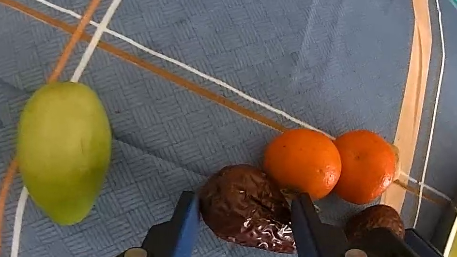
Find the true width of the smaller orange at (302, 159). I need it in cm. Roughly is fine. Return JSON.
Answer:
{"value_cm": 3}
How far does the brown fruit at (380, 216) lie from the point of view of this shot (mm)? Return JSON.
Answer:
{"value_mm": 142}
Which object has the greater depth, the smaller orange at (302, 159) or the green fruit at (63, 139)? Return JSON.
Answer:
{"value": "smaller orange"}
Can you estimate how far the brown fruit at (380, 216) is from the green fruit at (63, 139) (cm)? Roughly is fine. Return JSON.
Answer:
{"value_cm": 15}
